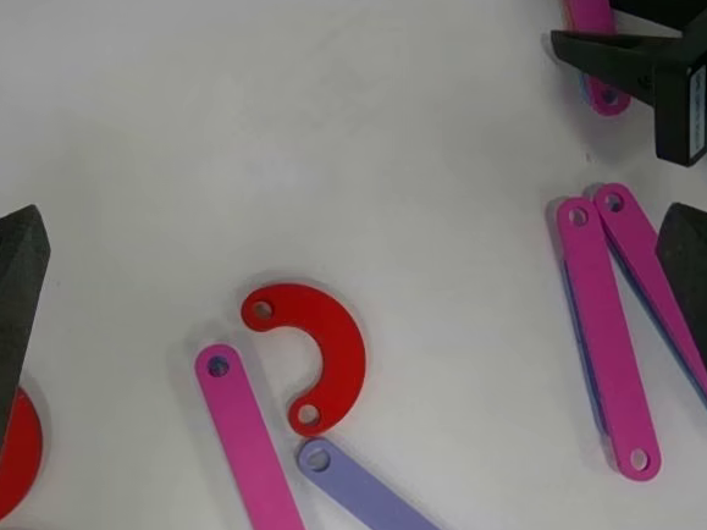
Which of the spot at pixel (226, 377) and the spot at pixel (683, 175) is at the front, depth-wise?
spot at pixel (226, 377)
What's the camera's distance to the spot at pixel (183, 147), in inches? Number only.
14
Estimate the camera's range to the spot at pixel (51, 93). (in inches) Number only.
14
